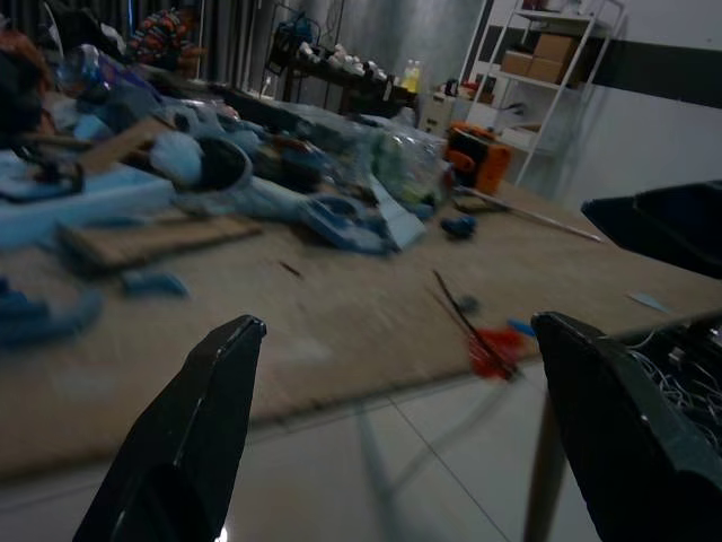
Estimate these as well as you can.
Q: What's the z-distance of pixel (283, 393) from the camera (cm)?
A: 23.2 centimeters
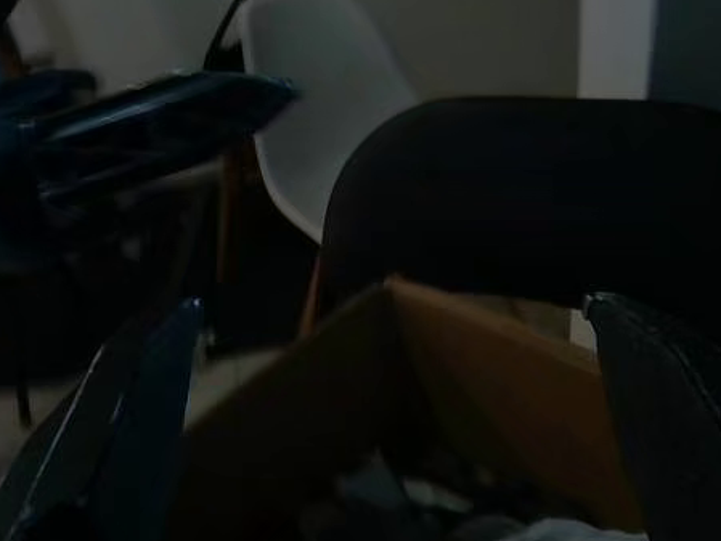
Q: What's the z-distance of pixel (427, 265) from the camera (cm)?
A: 60.0 centimeters
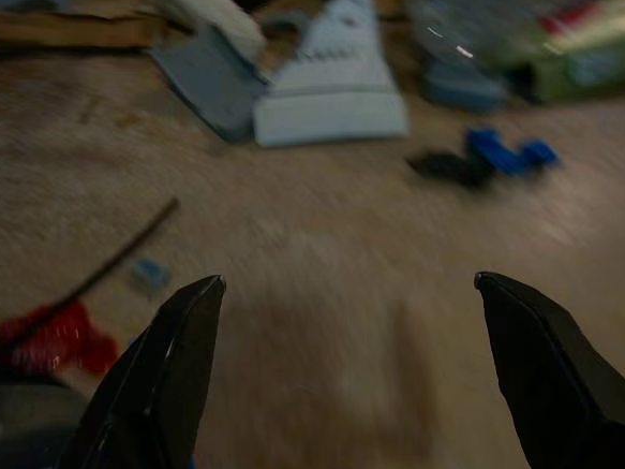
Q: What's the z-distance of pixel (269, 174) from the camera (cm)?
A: 22.2 centimeters
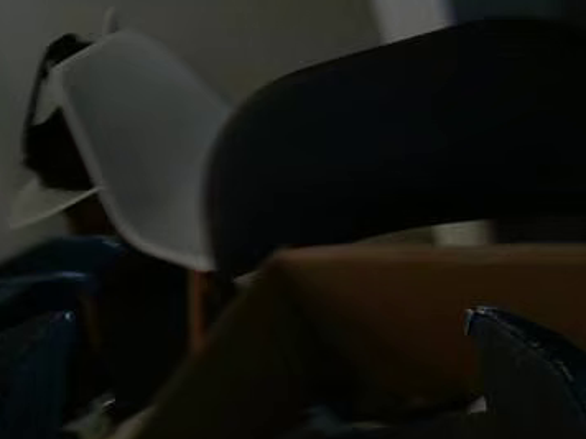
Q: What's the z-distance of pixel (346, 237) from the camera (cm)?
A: 69.5 centimeters
